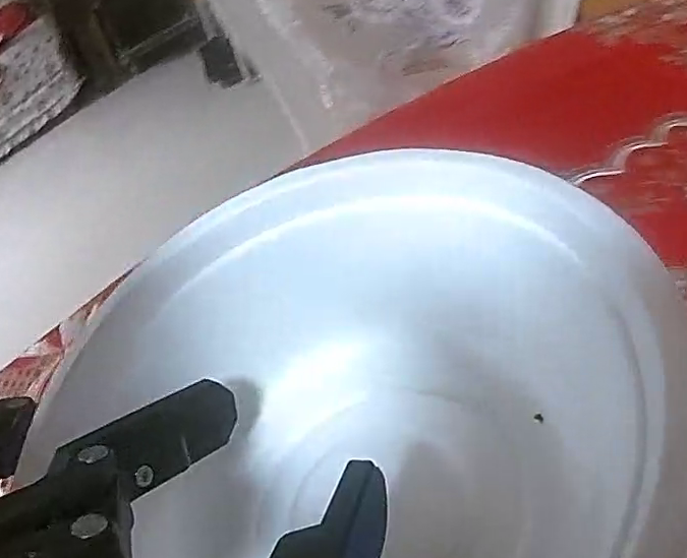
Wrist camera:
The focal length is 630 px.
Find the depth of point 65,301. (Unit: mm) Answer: 1828 mm
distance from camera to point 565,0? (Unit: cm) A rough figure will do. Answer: 73 cm
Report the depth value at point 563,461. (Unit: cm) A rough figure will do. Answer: 13 cm
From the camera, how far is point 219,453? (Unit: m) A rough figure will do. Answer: 0.17 m
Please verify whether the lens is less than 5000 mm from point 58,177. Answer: yep
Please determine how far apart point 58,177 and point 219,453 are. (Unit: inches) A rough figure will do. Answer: 105 in
